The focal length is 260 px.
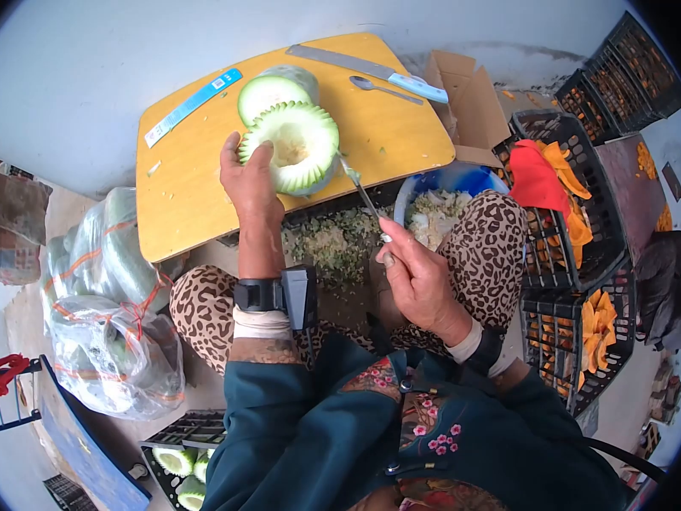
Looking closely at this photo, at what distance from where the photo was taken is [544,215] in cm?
50.4

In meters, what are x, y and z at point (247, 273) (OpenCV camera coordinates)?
(-0.102, 0.019, 0.275)

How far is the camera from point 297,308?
0.899 feet

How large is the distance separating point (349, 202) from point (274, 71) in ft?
1.353

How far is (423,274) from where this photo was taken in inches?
10.12

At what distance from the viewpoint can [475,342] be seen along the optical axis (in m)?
0.272

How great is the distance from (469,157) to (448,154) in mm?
135

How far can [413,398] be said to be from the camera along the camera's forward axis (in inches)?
8.40

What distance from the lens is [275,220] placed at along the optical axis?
0.291 meters

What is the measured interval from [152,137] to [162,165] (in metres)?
0.091

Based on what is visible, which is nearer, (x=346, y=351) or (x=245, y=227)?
(x=245, y=227)

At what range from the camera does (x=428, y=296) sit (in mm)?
262

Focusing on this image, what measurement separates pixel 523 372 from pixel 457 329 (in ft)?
0.435

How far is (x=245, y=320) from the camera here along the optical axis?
0.883ft

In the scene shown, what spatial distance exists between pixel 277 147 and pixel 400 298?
0.247 metres

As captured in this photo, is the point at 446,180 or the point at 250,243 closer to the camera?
the point at 250,243

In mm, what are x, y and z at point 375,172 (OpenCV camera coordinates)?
(56, -131, 398)

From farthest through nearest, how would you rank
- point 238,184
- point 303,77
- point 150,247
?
point 150,247 → point 303,77 → point 238,184

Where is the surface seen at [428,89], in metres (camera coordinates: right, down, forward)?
(0.172, -0.314, 0.405)

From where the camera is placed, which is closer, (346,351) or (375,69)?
(346,351)

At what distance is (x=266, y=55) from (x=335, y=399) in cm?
64.1

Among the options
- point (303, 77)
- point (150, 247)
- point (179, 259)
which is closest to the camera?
point (303, 77)

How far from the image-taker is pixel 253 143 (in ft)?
0.960
